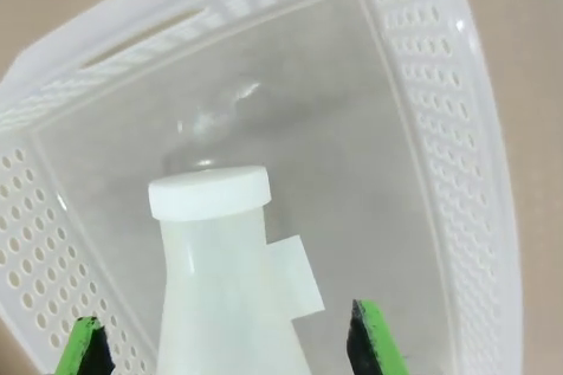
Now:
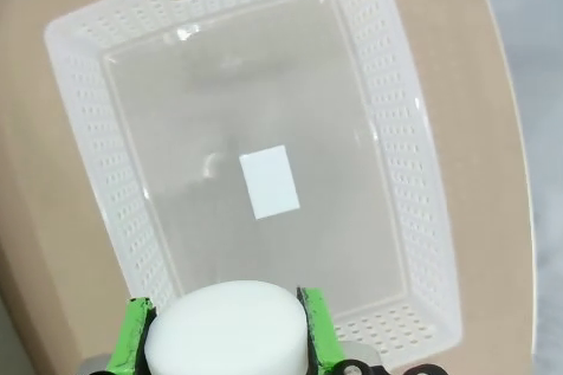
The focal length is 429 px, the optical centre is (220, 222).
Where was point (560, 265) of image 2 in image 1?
out of view
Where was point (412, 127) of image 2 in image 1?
[487, 241]
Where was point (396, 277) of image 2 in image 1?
[446, 362]
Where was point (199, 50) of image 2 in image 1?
[157, 108]
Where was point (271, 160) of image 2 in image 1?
[281, 253]
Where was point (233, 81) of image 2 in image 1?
[215, 149]
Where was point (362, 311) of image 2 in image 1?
out of view
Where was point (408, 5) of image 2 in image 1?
out of view
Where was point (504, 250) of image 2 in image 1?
out of view
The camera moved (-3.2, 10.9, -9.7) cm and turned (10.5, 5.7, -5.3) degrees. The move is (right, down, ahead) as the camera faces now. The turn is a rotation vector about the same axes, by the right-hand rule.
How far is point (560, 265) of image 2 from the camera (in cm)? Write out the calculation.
Same point in image 1: out of view, so can't triangulate
Depth by eye ≈ 101.3 cm
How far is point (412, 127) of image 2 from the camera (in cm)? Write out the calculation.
Same point in image 1: (487, 241)
Lens distortion: too large to triangulate
Depth by eye ≈ 25.7 cm
